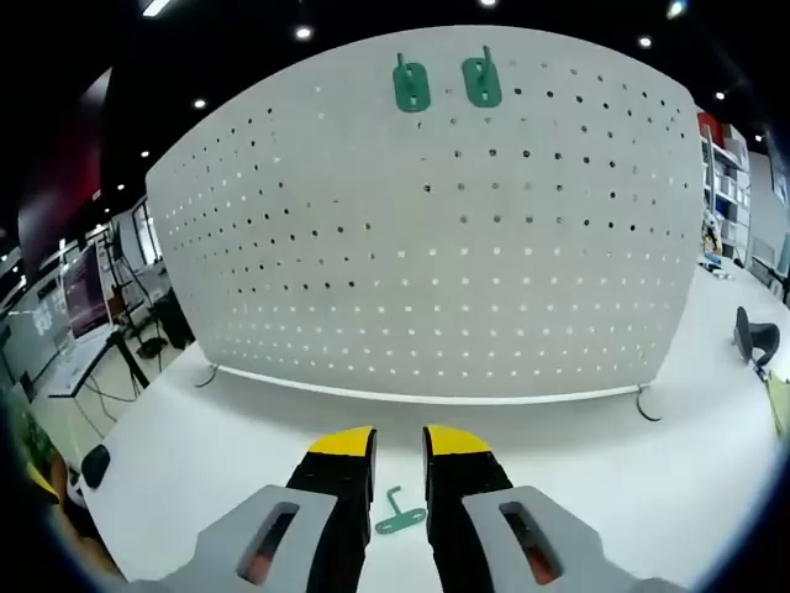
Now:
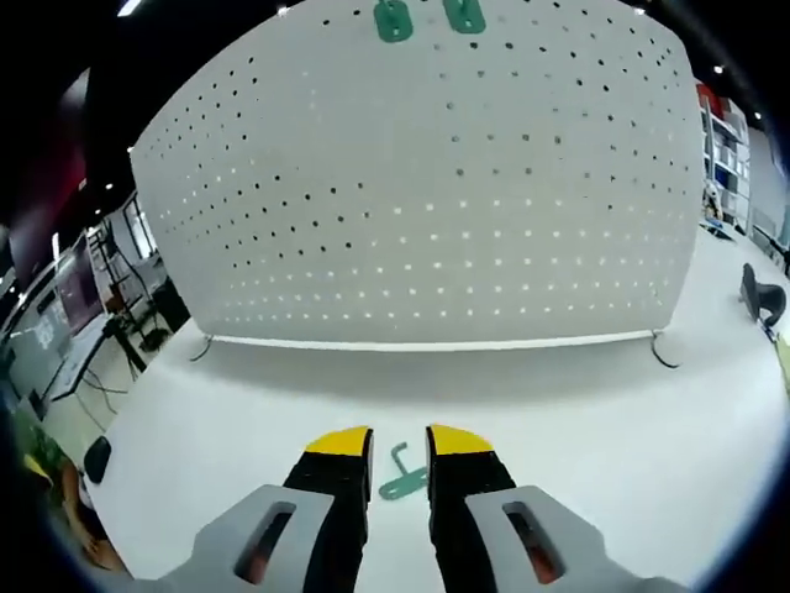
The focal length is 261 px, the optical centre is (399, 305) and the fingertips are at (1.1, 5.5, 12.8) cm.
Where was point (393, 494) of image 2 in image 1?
[387, 529]
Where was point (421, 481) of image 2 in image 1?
[413, 519]
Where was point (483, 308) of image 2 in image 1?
[478, 350]
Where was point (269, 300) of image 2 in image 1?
[271, 328]
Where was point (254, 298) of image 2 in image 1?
[257, 324]
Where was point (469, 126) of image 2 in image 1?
[475, 177]
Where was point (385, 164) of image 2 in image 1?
[392, 210]
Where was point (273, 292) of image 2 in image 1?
[275, 320]
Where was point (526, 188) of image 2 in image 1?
[526, 237]
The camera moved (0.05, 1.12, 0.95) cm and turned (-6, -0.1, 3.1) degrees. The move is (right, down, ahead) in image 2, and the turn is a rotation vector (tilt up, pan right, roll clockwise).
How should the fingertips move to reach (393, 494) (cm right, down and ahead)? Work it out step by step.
Same point in image 1: (387, 529)
Lens distortion: too large to triangulate
Estimated depth ≈ 15.1 cm
Right of the camera ≈ -0.4 cm
Down from the camera ≈ 13.5 cm
Offset = (right, down, depth) − fingertips = (-0.4, 13.5, 15.1) − (1.1, 5.5, 12.8) = (-1.5, 8.0, 2.3) cm
Between the fingers? no
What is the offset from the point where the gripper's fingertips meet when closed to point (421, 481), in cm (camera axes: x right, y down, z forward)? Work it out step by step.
Same point in image 1: (413, 519)
Lens distortion: too large to triangulate
Estimated depth ≈ 15.6 cm
Right of the camera ≈ 1.6 cm
Down from the camera ≈ 12.5 cm
Offset = (right, down, depth) − fingertips = (1.6, 12.5, 15.6) − (1.1, 5.5, 12.8) = (0.5, 7.0, 2.8) cm
Between the fingers? no
